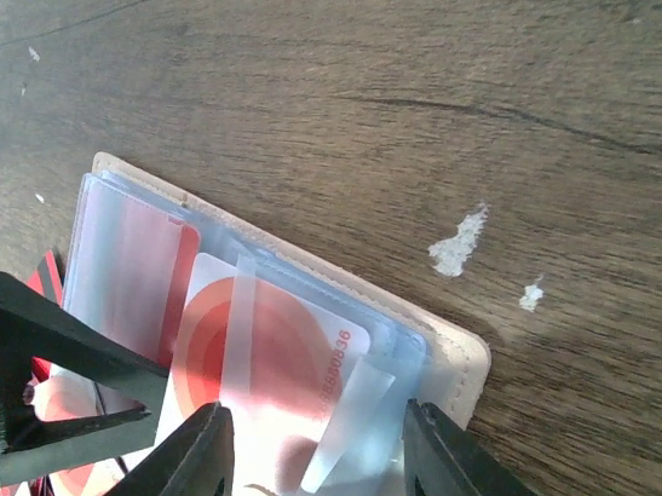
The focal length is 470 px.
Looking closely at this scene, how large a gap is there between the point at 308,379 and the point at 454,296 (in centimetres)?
3.8

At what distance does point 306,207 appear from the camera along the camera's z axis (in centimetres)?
12.1

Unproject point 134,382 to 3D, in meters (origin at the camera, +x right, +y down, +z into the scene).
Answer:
(-0.058, 0.040, 0.136)

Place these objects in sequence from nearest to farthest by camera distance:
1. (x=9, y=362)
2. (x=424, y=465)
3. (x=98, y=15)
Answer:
1. (x=424, y=465)
2. (x=9, y=362)
3. (x=98, y=15)

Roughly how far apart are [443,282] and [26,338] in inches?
4.63

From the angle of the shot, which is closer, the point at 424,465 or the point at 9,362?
the point at 424,465

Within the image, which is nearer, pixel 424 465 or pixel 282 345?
pixel 424 465

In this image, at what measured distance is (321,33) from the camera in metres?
0.118

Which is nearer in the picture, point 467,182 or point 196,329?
point 467,182

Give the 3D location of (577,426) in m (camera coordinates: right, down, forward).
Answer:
(0.043, 0.031, 0.083)

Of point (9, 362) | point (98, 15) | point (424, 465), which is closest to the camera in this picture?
point (424, 465)

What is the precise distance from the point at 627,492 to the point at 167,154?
0.150 meters

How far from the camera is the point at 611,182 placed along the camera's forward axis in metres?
0.081

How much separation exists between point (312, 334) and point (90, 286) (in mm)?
113

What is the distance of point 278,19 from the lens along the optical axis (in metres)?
0.127

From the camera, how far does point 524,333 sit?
89 millimetres

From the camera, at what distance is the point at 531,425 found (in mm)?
88

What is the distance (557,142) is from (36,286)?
227mm

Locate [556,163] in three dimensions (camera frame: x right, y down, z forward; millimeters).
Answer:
(40, -15, 86)

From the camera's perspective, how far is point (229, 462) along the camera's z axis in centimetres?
9.5

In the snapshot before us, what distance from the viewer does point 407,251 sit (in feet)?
0.340

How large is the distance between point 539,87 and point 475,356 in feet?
0.169

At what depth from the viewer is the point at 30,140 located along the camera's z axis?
0.229 meters
